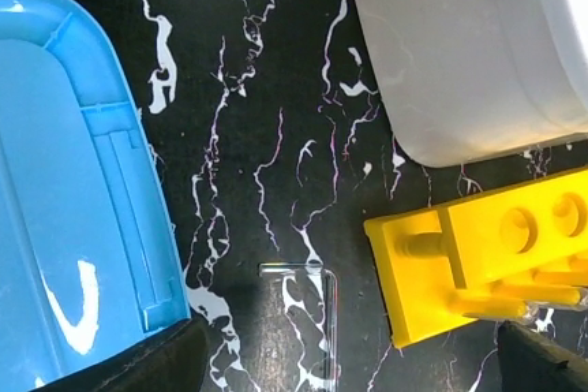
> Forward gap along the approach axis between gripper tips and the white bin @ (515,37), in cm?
10.7 centimeters or so.
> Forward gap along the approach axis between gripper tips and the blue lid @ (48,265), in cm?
7.8 centimeters or so.
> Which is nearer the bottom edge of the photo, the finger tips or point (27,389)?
Point (27,389) is nearer the bottom of the photo than the finger tips.
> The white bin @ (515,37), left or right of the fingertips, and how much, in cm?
6.0 centimeters right or so.
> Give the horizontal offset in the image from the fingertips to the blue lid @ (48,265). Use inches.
5.7 inches left to line up with the blue lid @ (48,265).
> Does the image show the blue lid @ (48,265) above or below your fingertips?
The blue lid @ (48,265) appears above the fingertips in the image.
